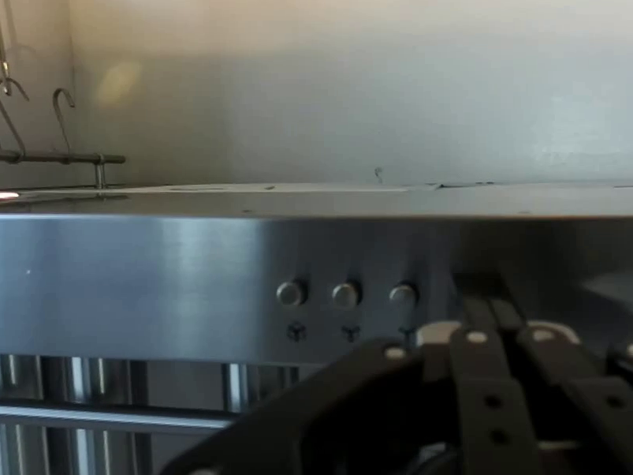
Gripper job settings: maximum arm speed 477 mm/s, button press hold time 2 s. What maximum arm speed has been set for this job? The maximum arm speed is set to 477 mm/s.
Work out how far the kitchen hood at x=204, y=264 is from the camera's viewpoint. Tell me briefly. Maybe 7.6 inches.
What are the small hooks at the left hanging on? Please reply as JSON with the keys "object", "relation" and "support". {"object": "hooks", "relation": "on", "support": "thin metal rail"}
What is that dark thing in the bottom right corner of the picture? It looks like the black gripper that the camera is mounted with.
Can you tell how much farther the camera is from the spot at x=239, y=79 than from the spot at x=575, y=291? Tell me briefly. It's 20.6 inches deeper.
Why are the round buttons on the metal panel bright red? The round buttons aren't red; they are a silvery metallic colour.
